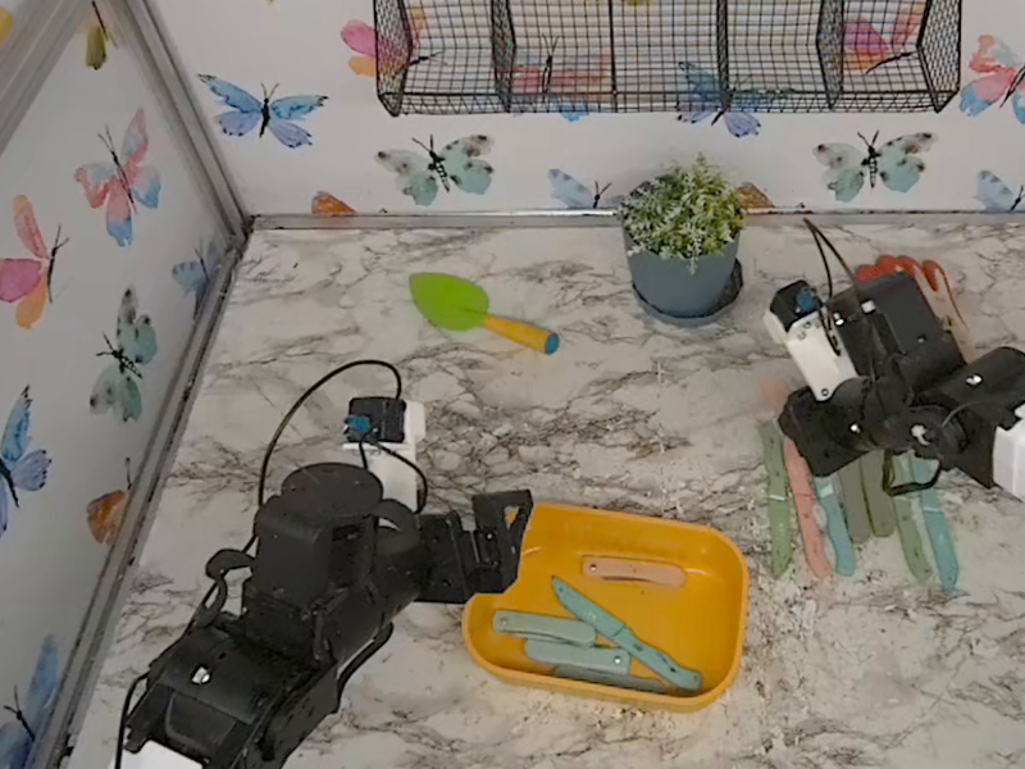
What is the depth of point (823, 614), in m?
0.911
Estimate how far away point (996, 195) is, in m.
1.258
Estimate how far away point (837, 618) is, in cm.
90.9
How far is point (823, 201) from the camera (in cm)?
127.1
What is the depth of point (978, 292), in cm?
116.3
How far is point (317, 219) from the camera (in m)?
1.267
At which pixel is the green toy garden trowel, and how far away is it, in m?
(456, 303), 1.155 m
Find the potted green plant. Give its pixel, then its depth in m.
(684, 224), 1.012 m
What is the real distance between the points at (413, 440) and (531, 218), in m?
0.641
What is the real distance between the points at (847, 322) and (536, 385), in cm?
48.4
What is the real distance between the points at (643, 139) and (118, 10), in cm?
58.6
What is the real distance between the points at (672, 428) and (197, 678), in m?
0.594
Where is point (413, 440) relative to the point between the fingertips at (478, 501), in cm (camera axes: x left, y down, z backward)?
2.9, -6.0, 9.1
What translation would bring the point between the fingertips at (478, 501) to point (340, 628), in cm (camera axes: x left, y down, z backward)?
5.0, 4.0, 18.2
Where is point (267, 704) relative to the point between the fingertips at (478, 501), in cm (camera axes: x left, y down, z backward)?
6.5, 5.5, 25.4
